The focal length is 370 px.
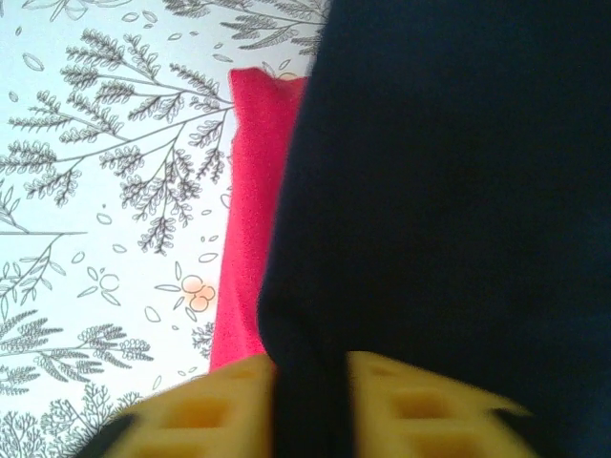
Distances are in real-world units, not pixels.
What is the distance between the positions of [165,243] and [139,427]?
0.123 meters

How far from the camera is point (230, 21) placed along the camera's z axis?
0.179m

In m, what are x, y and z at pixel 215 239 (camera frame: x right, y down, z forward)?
(-0.044, 0.005, 0.177)

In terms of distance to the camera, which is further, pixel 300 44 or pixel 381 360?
pixel 300 44

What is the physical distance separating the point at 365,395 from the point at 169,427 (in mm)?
35

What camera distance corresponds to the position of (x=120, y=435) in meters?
0.057

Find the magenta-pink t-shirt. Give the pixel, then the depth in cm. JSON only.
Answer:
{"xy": [250, 219], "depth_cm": 12.7}

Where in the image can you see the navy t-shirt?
(458, 191)

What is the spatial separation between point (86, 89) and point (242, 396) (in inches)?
6.46

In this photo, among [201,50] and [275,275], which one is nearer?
[275,275]

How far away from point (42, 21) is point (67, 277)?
0.380ft

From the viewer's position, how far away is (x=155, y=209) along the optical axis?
173 millimetres

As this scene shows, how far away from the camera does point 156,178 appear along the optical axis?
0.568 feet

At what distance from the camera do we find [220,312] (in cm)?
17.4

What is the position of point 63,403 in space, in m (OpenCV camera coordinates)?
(-0.111, 0.079, 0.166)

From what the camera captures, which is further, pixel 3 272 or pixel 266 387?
pixel 3 272

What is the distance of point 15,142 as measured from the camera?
6.46 inches

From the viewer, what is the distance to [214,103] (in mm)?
177

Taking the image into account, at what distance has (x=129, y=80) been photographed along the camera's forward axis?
0.563 ft
